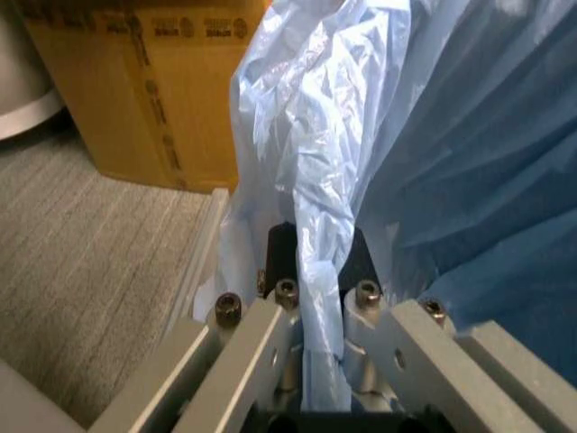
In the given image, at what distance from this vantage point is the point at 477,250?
233 mm

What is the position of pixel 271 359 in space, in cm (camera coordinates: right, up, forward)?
(-0.5, -3.0, 8.3)

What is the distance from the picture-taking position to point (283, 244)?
0.117 m

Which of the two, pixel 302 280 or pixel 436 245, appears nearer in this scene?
pixel 302 280

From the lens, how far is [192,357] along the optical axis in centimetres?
7.7

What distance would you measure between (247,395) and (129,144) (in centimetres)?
77.3

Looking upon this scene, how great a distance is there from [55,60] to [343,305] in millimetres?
810

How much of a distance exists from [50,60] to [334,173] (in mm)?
806

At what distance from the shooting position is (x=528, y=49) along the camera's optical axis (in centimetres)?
16.2

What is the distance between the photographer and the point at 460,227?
230mm

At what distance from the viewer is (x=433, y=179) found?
0.716ft

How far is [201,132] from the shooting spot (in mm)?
651

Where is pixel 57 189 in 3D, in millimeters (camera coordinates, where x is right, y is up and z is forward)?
(-623, 57, 782)

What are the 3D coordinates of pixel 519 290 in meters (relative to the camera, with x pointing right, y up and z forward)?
(0.166, -0.039, 0.211)

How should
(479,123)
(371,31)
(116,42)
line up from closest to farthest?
(371,31)
(479,123)
(116,42)

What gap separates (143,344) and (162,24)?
44.3 centimetres

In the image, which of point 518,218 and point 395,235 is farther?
point 395,235

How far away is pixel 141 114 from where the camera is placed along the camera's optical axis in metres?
0.657

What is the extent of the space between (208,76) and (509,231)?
0.530 meters

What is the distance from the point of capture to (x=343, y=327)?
0.093 meters

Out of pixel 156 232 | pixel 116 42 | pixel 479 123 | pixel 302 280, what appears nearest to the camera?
pixel 302 280

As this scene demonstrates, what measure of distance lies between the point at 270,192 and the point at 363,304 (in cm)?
5.4

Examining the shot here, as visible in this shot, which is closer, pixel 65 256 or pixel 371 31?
pixel 371 31
